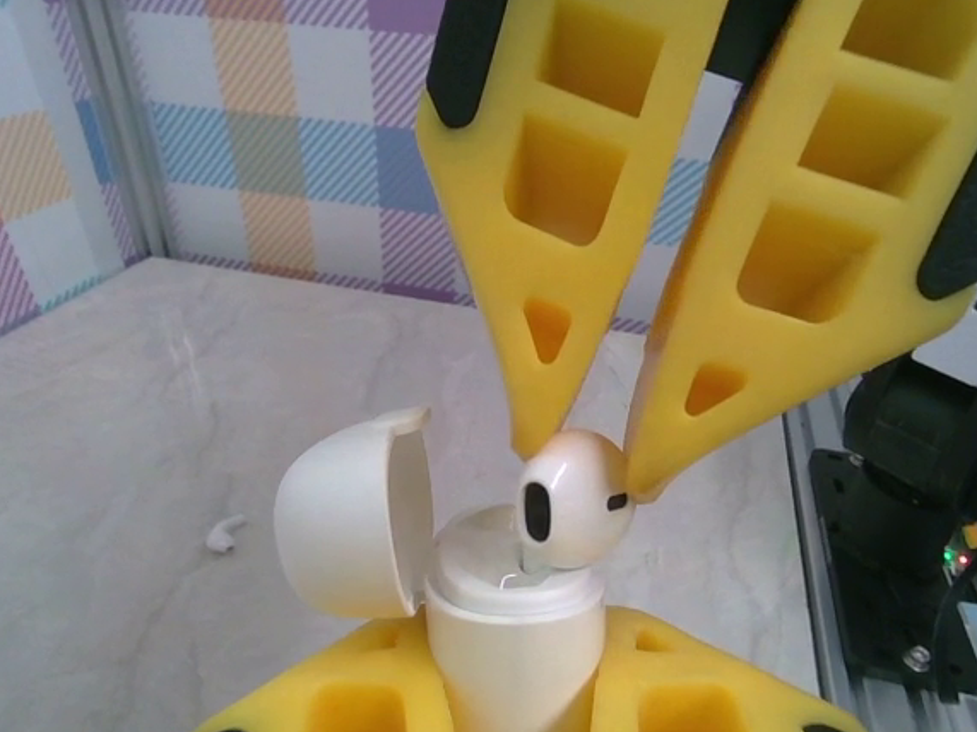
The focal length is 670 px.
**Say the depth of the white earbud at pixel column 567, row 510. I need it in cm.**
6.9 centimetres

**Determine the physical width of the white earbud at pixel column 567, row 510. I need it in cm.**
1.3 centimetres

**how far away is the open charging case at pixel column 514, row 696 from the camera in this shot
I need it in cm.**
6.9 centimetres

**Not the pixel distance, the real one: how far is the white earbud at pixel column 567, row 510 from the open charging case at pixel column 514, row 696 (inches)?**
0.8 inches

